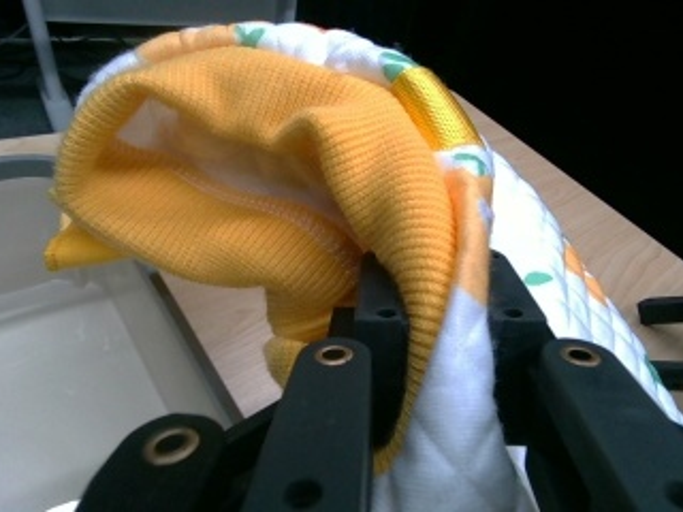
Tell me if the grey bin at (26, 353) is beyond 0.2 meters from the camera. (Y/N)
Y
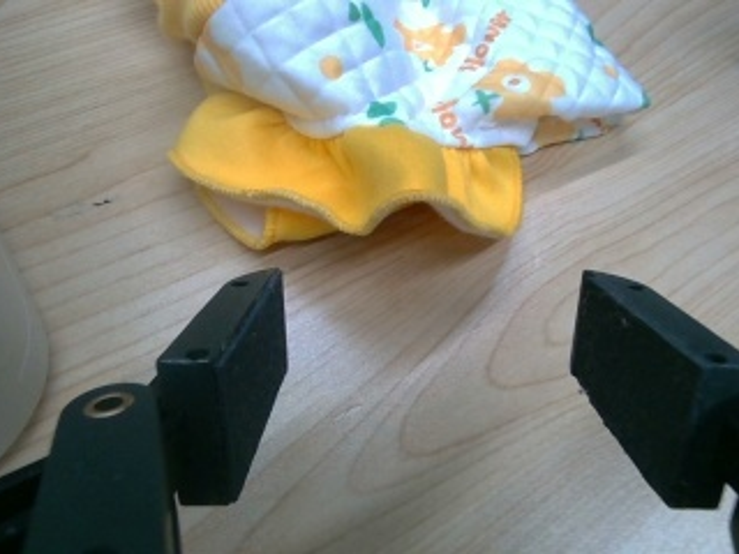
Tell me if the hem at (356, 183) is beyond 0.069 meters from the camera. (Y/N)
Y
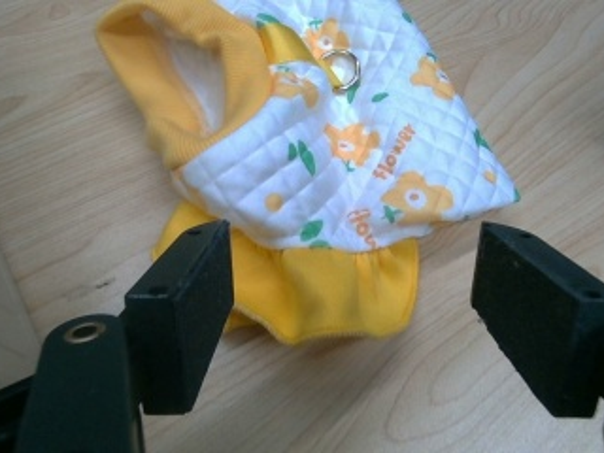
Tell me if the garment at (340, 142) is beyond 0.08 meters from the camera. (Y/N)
Y
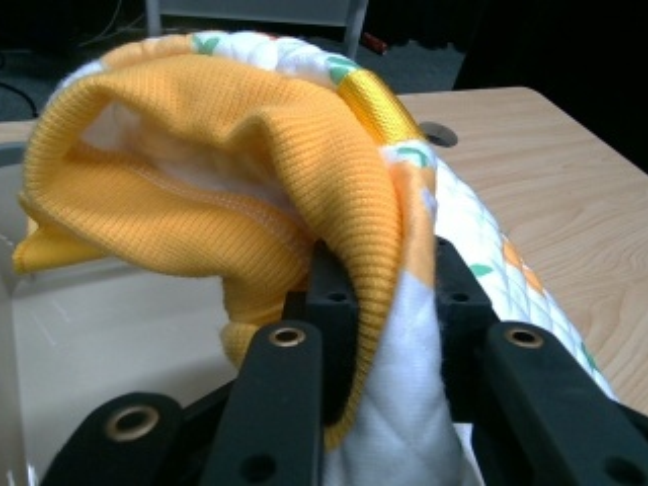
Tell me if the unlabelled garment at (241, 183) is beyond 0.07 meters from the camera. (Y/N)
Y
